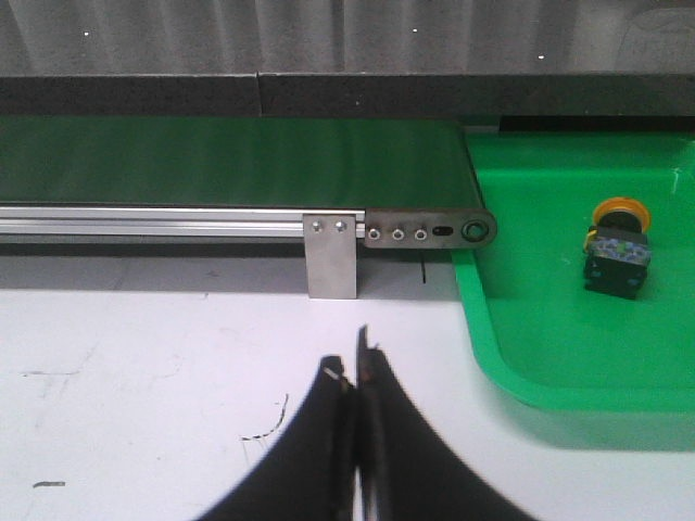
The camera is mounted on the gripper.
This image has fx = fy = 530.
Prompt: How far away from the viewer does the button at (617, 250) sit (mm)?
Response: 353

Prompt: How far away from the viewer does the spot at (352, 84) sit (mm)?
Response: 483

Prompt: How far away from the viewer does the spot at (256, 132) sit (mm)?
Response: 426

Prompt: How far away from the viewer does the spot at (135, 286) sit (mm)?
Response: 384

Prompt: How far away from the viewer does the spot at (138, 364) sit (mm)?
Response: 322

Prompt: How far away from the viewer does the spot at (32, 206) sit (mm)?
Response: 341

